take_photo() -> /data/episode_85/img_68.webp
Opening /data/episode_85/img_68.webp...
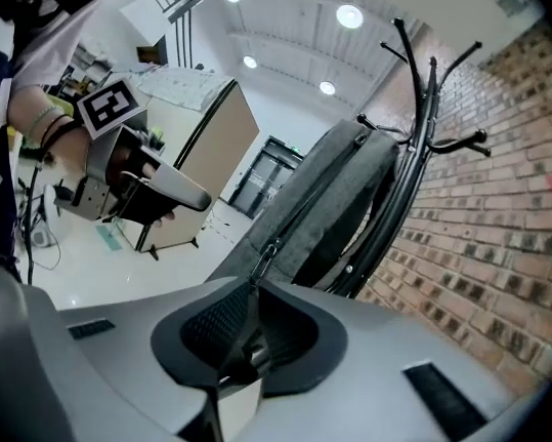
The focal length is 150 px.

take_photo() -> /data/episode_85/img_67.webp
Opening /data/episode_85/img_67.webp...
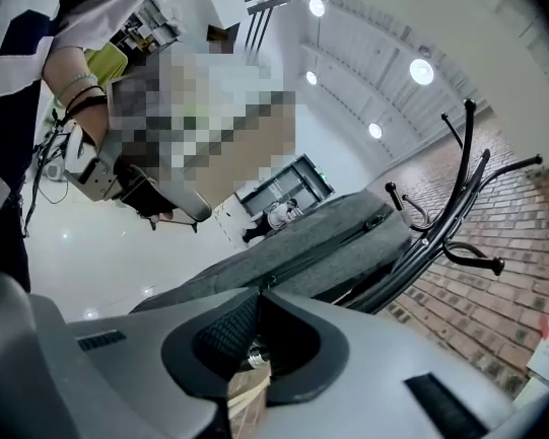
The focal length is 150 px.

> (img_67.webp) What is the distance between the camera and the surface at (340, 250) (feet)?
Depth: 0.5 feet.
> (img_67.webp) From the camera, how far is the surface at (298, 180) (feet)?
Somewhere near 16.4 feet.
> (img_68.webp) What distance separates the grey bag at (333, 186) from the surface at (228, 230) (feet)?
Close to 10.7 feet.
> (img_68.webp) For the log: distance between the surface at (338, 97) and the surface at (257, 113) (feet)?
About 9.3 feet, straight-line.
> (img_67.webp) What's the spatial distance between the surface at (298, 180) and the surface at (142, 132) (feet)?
roughly 16.8 feet
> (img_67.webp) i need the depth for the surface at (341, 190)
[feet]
Maybe 15.5 feet.
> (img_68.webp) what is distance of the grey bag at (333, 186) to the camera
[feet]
About 0.5 feet.
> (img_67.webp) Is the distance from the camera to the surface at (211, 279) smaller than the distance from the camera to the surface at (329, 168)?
Yes.
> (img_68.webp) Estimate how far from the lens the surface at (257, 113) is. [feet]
About 14.9 feet.
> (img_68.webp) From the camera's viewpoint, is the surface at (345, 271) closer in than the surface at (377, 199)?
No.
